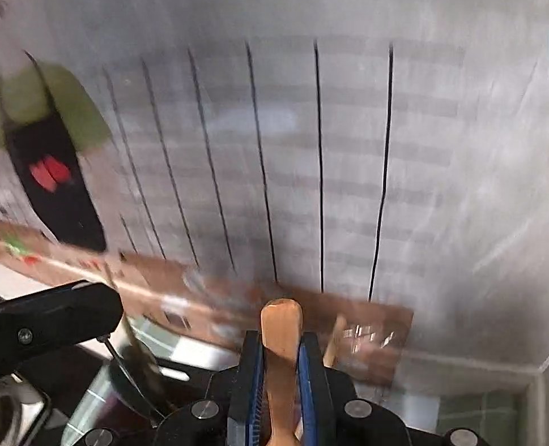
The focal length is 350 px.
pixel (337, 337) z-depth ... 29.5 centimetres
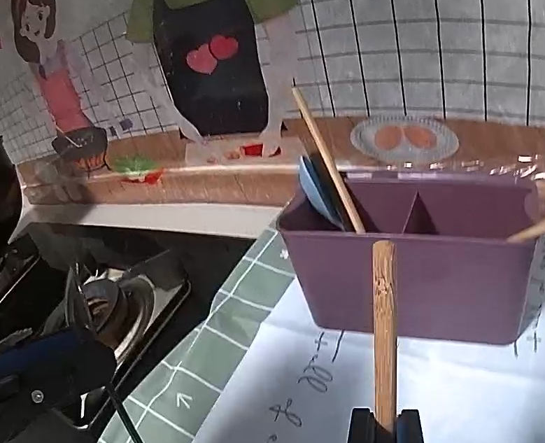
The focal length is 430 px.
pixel (86, 106) z-depth ... 69.1 centimetres
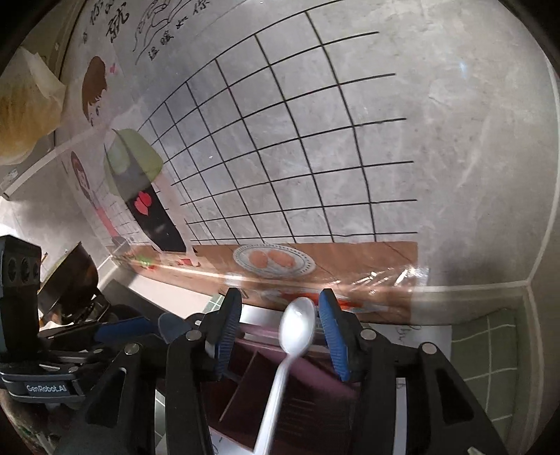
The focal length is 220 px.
pixel (245, 391) z-depth ... 13.6 centimetres
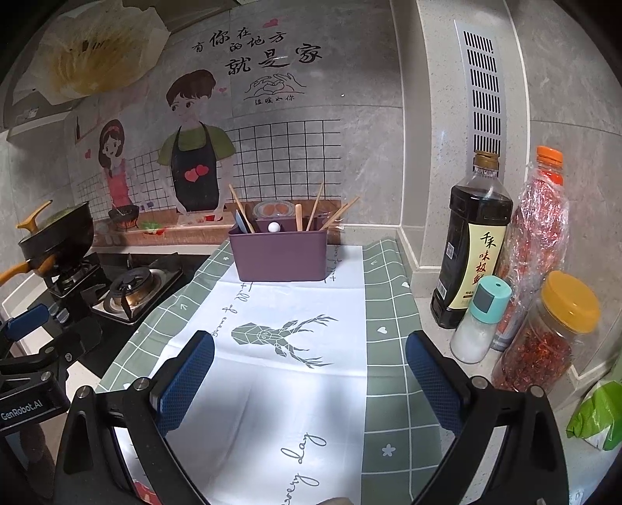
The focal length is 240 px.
pixel (201, 141) z-depth ... 52.5 centimetres
